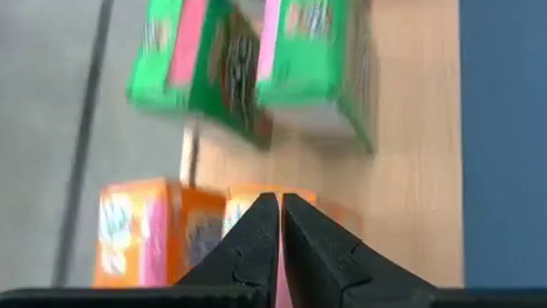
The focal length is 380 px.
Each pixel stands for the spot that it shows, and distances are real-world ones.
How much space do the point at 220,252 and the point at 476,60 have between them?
0.30 m

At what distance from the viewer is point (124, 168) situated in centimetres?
140.5

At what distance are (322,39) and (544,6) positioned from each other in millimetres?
227

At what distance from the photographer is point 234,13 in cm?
22.1

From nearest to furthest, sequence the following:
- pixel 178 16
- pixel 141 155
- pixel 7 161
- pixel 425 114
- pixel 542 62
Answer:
1. pixel 178 16
2. pixel 425 114
3. pixel 542 62
4. pixel 141 155
5. pixel 7 161

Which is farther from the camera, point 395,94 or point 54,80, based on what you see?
point 54,80

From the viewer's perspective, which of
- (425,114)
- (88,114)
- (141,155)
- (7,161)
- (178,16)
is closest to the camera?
(178,16)

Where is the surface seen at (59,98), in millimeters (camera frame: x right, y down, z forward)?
(-955, -245, 1609)

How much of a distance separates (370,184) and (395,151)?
0.03 meters

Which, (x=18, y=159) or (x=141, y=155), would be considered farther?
(x=18, y=159)

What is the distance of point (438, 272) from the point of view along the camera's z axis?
242 mm

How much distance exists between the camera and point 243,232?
79mm

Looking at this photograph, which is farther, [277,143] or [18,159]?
[18,159]

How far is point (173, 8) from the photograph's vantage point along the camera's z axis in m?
0.20

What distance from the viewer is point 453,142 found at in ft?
0.83

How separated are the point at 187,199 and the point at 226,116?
5.6cm

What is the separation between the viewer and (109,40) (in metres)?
1.57

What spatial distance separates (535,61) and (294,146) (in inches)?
7.29

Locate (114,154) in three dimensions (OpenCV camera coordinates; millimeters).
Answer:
(-622, 0, 1436)

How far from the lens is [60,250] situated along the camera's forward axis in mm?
1434

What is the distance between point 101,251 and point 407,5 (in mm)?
261

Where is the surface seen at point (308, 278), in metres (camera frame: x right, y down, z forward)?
(0.007, 0.024, 0.076)

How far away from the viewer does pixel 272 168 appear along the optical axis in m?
0.29
